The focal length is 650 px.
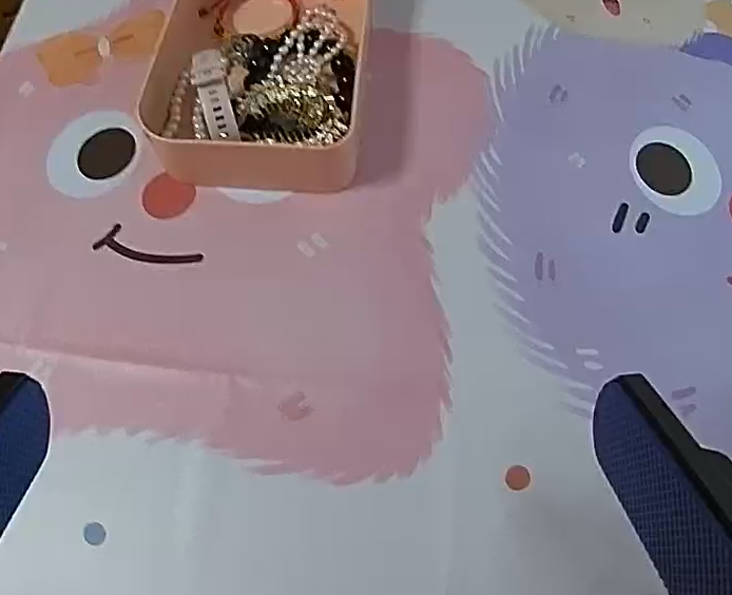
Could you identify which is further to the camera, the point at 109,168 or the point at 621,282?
the point at 109,168

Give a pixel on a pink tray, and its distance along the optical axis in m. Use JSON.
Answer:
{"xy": [255, 170], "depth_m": 0.357}

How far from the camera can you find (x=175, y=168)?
36.5 cm

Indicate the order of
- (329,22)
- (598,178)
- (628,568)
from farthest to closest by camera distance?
(329,22)
(598,178)
(628,568)

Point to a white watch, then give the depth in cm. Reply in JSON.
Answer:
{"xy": [216, 96], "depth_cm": 33.7}

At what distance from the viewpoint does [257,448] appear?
31.9 cm

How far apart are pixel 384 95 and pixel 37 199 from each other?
235 millimetres

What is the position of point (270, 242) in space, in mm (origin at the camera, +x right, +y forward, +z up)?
(-54, 363, 31)

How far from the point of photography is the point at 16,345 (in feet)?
1.110

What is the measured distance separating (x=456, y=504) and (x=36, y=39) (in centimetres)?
44.3

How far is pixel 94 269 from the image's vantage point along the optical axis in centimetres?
35.7

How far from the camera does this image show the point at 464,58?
414mm

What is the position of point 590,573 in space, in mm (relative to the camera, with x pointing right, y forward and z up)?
(112, 292, -140)

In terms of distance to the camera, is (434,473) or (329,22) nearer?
(434,473)

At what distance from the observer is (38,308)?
1.140ft

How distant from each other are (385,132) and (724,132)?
238 mm

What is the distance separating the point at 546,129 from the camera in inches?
15.40

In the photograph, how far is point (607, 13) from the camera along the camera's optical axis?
0.433m

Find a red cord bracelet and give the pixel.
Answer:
(264, 1)

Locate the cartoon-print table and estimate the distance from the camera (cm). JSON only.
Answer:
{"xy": [319, 537], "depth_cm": 30.2}

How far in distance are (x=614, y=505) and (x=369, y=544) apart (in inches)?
4.87
